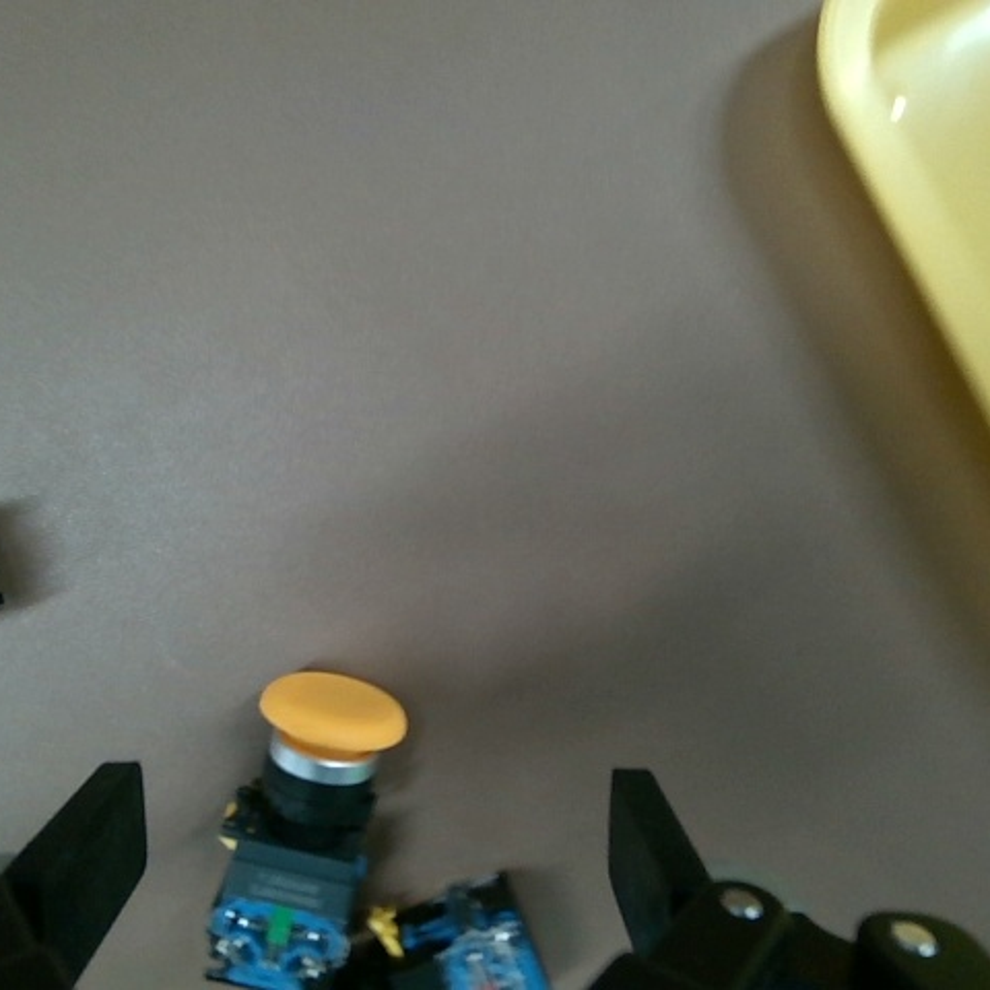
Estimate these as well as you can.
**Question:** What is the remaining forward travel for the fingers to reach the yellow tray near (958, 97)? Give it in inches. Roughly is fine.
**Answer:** 3

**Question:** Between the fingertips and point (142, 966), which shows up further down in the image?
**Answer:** point (142, 966)

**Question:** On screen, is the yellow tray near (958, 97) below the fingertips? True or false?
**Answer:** false

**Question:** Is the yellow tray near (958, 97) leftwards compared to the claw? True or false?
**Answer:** false

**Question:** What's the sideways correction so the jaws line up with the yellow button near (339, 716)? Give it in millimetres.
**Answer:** left: 14

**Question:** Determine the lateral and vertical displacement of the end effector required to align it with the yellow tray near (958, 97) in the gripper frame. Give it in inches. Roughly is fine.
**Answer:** right: 6, up: 7

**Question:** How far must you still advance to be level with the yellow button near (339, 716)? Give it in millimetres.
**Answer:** 41

